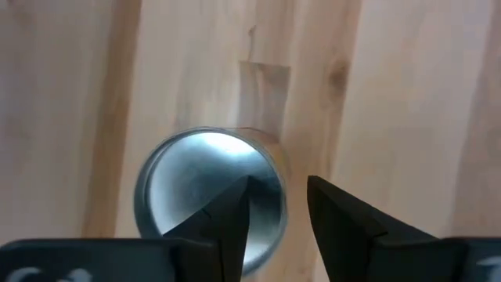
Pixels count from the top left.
| the newly placed can at [207, 156] left-right offset | 3 centimeters left. |
